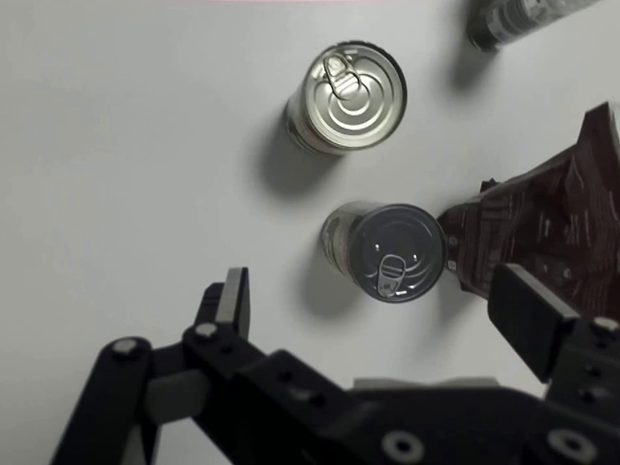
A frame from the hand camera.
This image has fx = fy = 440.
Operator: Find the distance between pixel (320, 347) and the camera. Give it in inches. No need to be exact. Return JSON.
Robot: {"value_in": 17}
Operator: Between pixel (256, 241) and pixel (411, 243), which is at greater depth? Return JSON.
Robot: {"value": "pixel (256, 241)"}
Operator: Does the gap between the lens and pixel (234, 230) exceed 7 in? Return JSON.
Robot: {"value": true}
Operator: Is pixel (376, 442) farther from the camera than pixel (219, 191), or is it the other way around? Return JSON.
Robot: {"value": "pixel (219, 191)"}
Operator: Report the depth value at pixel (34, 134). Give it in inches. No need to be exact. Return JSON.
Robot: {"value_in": 15}
